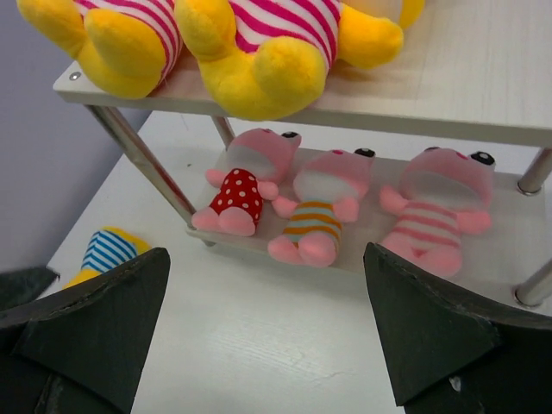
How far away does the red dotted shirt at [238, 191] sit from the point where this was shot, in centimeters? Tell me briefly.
Around 47.5 centimetres.

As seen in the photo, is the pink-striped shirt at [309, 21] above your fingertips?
Yes.

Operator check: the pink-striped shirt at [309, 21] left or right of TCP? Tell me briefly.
Right, that's it.

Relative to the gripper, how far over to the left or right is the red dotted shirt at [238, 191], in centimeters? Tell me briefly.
Probably 4.8 centimetres to the left.

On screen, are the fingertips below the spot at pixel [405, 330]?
No.

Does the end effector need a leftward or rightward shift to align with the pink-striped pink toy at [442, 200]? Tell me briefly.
Right for the pink-striped pink toy at [442, 200].

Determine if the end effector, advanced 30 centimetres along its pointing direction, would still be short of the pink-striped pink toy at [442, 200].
No.

